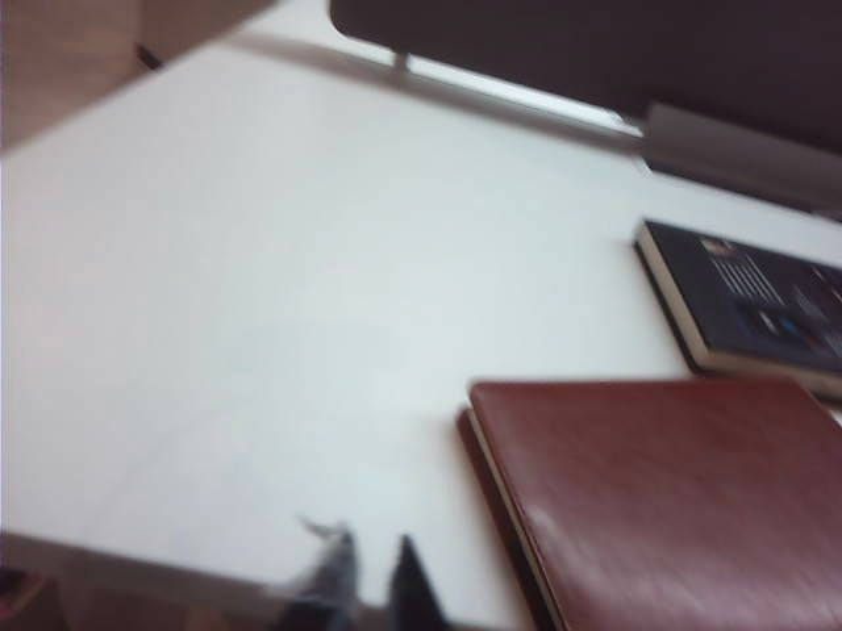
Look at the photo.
Which direction, right or left, would you tug the black book at [757, 303] to get it farther from the middle of the image?
Answer: right
Would lifting the black book at [757, 303] straight up in the picture leave it on the right side of the image?
Answer: yes
Turning the image 90 degrees counterclockwise, in which half would the red book at [671, 500] land, bottom or top?
Answer: top
